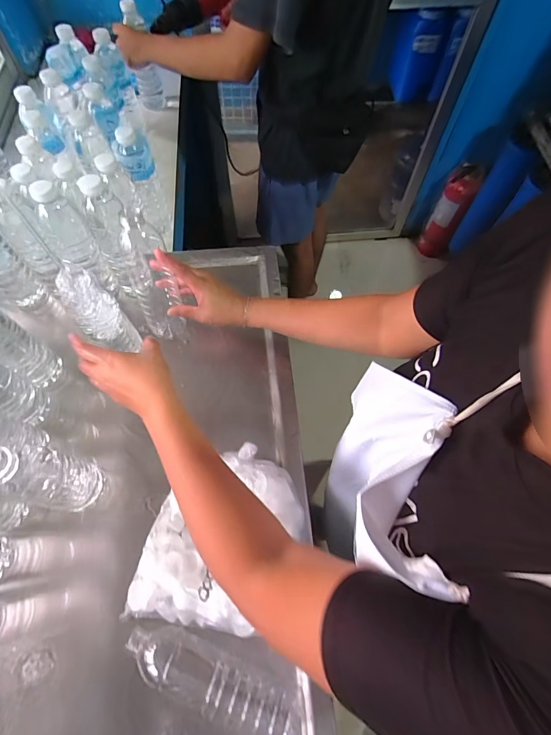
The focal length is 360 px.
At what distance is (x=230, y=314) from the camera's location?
21.23 inches

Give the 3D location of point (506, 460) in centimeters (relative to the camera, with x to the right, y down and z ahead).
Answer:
(12.8, 5.1, 20.1)

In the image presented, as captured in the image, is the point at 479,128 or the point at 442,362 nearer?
the point at 442,362

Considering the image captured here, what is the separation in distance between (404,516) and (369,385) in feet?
0.49

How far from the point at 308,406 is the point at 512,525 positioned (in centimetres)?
155.5

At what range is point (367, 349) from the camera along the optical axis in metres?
0.51

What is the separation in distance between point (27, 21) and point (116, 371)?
1.17 meters

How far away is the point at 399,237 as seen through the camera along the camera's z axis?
6.273 ft

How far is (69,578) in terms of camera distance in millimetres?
539

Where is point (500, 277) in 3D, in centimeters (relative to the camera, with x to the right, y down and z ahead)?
(16.8, -6.7, 26.9)

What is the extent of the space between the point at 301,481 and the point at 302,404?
1.21 meters

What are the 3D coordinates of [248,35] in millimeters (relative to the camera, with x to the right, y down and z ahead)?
(-48, -580, 630)

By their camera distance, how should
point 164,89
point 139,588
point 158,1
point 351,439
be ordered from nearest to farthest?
point 351,439, point 139,588, point 164,89, point 158,1

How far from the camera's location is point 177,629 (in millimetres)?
434

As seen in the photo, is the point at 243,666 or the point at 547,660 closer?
the point at 547,660

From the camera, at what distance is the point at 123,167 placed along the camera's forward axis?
61.2 centimetres

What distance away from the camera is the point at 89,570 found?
1.834ft

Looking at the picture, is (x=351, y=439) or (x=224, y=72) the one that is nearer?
(x=351, y=439)

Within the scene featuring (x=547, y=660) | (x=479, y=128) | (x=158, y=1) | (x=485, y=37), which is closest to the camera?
(x=547, y=660)

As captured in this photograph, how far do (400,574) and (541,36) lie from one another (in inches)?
67.21

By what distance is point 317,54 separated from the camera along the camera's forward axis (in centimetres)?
70.6

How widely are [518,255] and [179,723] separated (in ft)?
1.92

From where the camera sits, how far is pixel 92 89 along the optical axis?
2.098 feet
